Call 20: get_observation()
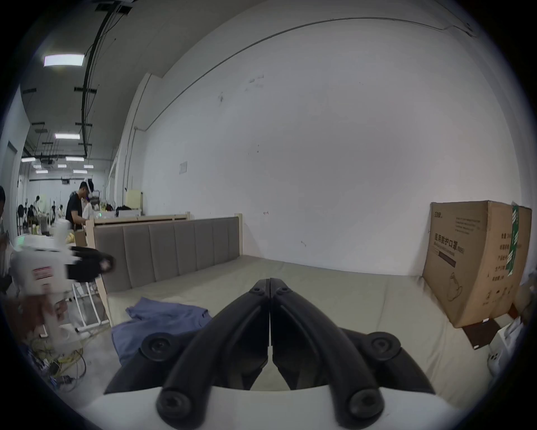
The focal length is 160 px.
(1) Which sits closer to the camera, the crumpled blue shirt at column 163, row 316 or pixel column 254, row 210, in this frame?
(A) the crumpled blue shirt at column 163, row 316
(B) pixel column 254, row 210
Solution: A
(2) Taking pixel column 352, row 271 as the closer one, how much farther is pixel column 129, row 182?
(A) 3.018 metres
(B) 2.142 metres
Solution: B
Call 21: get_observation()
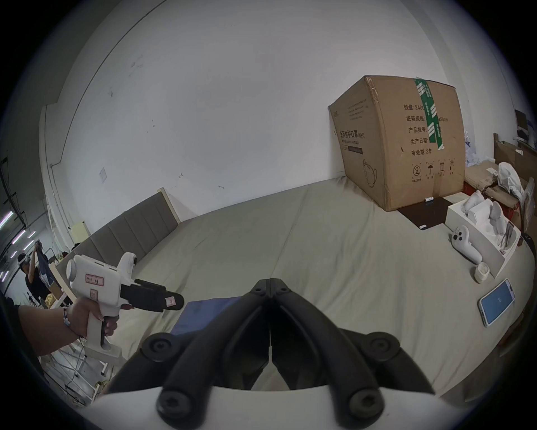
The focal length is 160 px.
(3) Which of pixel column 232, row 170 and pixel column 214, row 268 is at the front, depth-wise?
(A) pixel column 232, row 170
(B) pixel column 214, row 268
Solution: B
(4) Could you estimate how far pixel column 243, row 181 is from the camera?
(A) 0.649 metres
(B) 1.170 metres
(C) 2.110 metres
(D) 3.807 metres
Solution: B
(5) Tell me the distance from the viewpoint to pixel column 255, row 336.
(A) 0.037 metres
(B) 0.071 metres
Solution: B
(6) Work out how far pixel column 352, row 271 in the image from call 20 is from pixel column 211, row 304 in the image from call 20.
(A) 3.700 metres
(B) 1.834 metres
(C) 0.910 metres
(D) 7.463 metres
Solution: C
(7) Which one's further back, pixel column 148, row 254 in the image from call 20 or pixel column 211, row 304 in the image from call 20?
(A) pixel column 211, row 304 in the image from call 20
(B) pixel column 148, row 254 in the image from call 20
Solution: B
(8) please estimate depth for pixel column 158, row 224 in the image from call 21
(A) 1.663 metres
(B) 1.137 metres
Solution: B
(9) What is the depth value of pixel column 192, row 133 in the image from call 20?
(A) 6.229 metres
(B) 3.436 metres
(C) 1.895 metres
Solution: C
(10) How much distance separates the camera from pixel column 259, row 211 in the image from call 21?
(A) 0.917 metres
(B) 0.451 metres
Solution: A
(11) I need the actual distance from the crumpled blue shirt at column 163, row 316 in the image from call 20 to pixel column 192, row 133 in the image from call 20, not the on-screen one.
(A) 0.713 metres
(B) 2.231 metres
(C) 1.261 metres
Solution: B
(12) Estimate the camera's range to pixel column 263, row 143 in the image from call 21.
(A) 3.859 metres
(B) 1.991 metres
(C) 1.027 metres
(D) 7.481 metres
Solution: C
